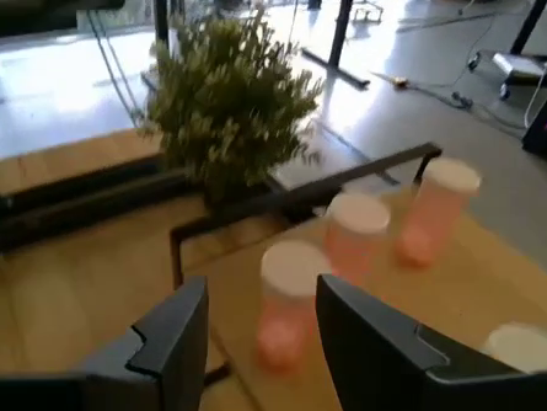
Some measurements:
[request] Seen in this image, does the pink bottle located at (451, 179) lie right or left of the gripper?
[reply] right
[request] Which way must the pink bottle move to reach the white cap located at (295, 262), left or right?
[reply] left
[request] If we drive the gripper forward 0.02 meters, do the fingertips stop short of the point where they'd be even with the white cap located at (295, 262)?
[reply] yep
[request] Say whether the pink bottle appears up or down from the white cap located at (295, 262) in the image.
[reply] up
[request] With a forward move of 0.06 meters, do the fingertips end up beyond where they'd be level with the pink bottle?
[reply] nope
